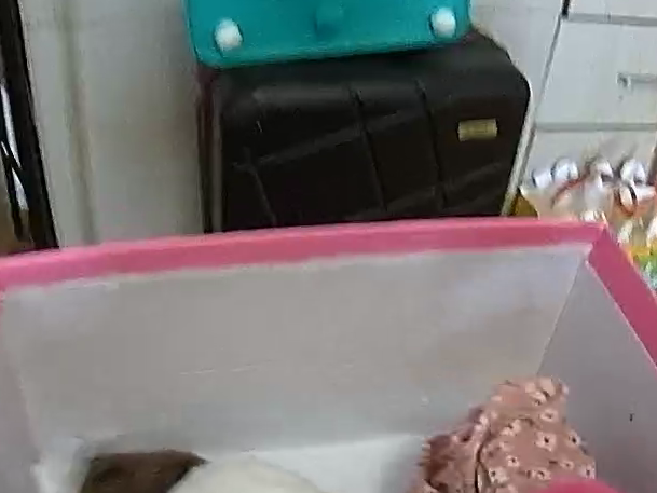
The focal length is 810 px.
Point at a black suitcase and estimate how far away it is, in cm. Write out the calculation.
Position in the image: (392, 136)
Edge pixels: (200, 141), (523, 121)
Apparent size = √((523 − 200)² + (141 − 121)²) = 324 px
Real size ≈ 35.4 cm
Depth = focal length × real size ÷ apparent size = 810 × 35.4 ÷ 324 = 88.5 cm
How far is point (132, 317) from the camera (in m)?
0.24
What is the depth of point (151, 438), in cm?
28.4
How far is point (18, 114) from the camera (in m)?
0.95
